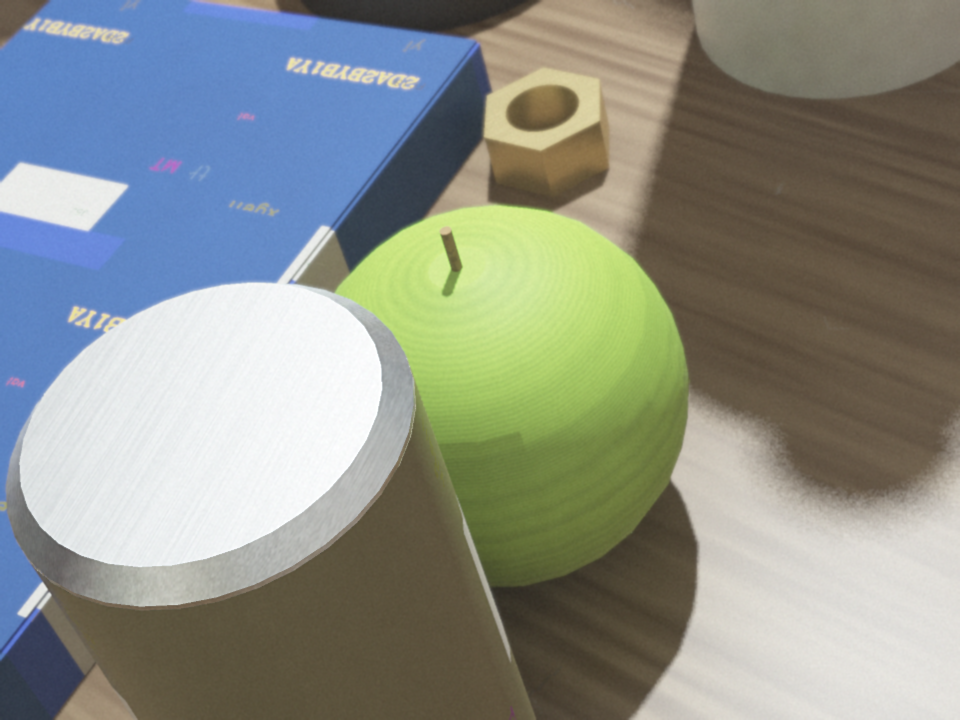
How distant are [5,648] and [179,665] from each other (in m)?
0.127

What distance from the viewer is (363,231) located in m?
0.452

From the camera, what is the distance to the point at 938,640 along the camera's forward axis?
13.70 inches

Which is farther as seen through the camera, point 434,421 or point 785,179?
point 785,179

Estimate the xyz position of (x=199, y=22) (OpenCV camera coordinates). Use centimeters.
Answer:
(-8.6, -10.3, 52.2)

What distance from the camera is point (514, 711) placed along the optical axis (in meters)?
0.311

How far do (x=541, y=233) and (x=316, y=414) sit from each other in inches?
4.16

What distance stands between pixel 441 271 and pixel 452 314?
1.2 centimetres

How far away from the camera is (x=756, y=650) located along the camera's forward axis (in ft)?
1.167

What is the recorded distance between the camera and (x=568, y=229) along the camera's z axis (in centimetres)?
35.4

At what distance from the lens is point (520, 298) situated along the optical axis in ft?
1.101

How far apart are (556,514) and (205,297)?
91 mm

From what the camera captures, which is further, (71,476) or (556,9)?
(556,9)

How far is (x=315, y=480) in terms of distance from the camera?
0.813 ft

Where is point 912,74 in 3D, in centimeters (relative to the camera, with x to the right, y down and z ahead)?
(11.9, -7.8, 46.9)

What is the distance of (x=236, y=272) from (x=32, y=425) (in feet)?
0.556

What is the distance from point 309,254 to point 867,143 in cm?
15.2

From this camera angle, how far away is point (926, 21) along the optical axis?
45.8 centimetres

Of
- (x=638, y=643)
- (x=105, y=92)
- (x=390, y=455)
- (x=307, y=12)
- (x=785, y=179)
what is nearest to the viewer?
(x=390, y=455)

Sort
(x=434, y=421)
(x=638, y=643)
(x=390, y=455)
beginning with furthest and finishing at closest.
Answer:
1. (x=638, y=643)
2. (x=434, y=421)
3. (x=390, y=455)

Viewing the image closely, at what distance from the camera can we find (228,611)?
244mm

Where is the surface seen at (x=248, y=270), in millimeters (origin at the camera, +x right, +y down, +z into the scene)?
(-59, -23, 435)
